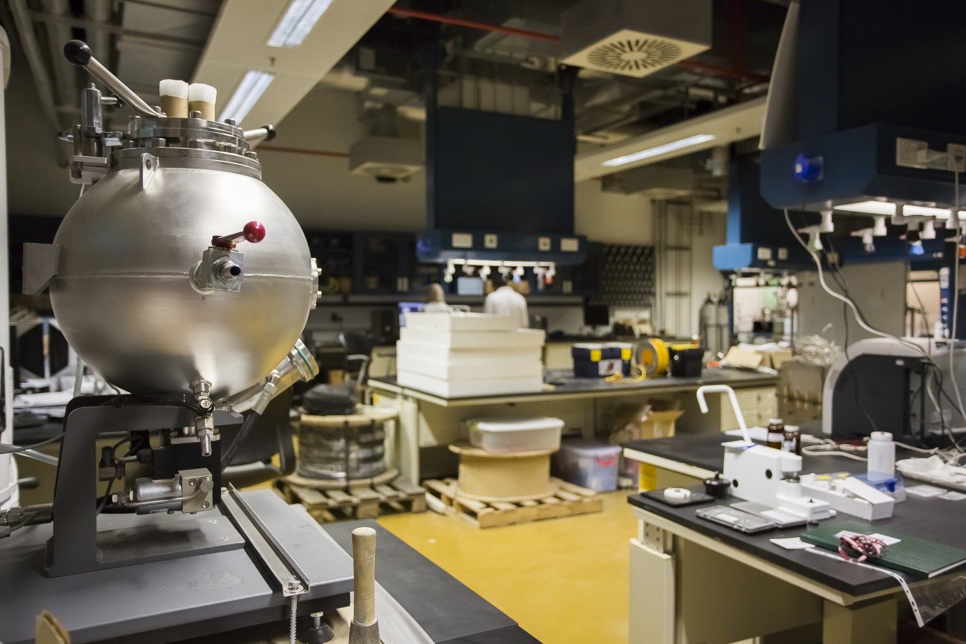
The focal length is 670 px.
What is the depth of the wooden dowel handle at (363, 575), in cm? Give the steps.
Endpoints: (363, 526), (363, 623)
Real size ≈ 12.3 cm
Apparent size = 623 − 526 = 97 px
Distance from the camera = focal length × real size / apparent size = 670 × 12.3 / 97 = 85.0 cm
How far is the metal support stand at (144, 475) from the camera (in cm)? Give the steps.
Endpoints: (46, 543), (244, 543)
Real size ≈ 27.8 cm
Apparent size = 244 − 46 = 198 px
Distance from the camera = focal length × real size / apparent size = 670 × 27.8 / 198 = 94.1 cm
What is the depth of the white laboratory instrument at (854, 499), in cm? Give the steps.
Endpoints: (804, 474), (890, 516)
Real size ≈ 26.2 cm
Apparent size = √((890 − 804)² + (516 − 474)²) = 96 px
Distance from the camera = focal length × real size / apparent size = 670 × 26.2 / 96 = 182.9 cm
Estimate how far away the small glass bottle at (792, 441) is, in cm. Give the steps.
Endpoints: (793, 425), (791, 452)
Real size ≈ 9.3 cm
Apparent size = √((793 − 791)² + (452 − 425)²) = 27 px
Distance from the camera = focal length × real size / apparent size = 670 × 9.3 / 27 = 230.8 cm
